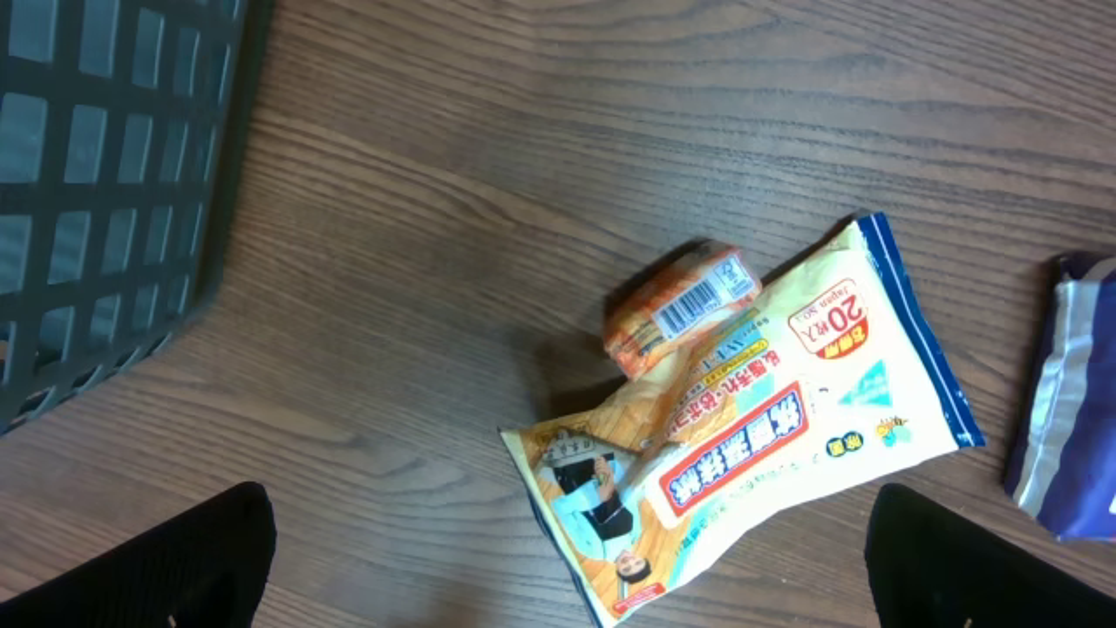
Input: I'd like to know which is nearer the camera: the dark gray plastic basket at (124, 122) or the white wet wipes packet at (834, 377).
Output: The dark gray plastic basket is closest.
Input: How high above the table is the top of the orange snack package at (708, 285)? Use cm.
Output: It reaches 5.6 centimeters.
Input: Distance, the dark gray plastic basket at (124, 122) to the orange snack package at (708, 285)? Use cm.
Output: Straight line: 23.2 centimeters.
